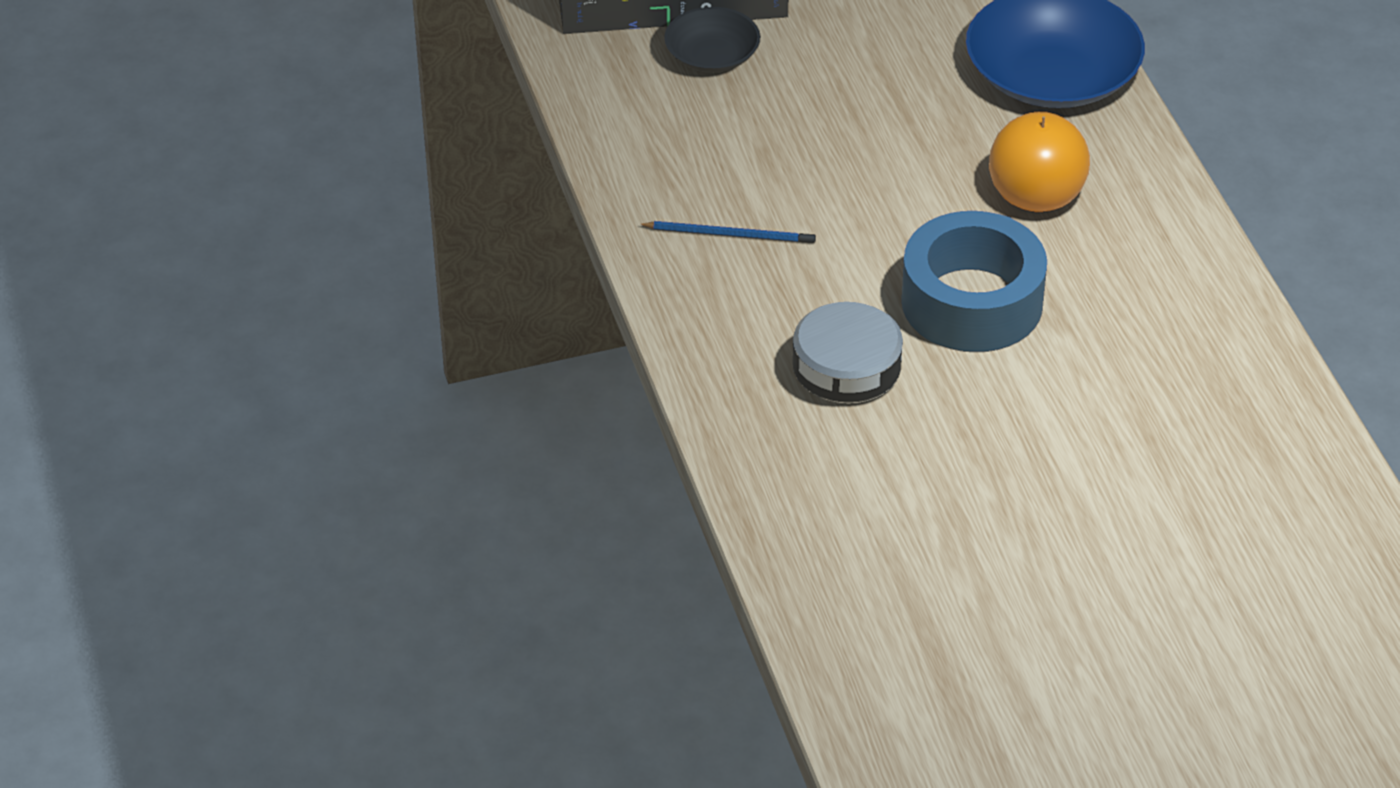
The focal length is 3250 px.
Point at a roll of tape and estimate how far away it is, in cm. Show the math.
Pixel: (967, 310)
Endpoints: (903, 275), (1044, 287)
Span in pixels = √((1044 - 903)² + (287 - 275)²) = 142 px
Actual span ≈ 11.0 cm
Depth = focal length × actual span / span in pixels = 3250 × 11.0 / 142 = 251.8 cm
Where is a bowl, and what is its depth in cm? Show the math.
Pixel: (712, 39)
Endpoints: (665, 40), (760, 40)
Span in pixels = 760 - 665 = 95 px
Actual span ≈ 8.2 cm
Depth = focal length × actual span / span in pixels = 3250 × 8.2 / 95 = 280.5 cm
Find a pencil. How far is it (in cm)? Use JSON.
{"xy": [731, 231], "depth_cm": 264.0}
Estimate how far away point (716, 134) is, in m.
2.734
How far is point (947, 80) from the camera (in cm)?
278.2
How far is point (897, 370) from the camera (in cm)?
251.5
